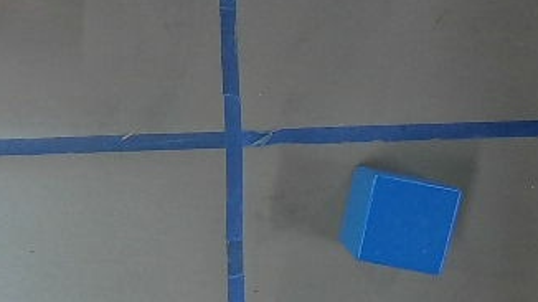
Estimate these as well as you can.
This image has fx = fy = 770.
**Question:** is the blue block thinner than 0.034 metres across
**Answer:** no

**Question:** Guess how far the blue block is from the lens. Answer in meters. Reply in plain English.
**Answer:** From the lens, the blue block is about 0.42 metres away.

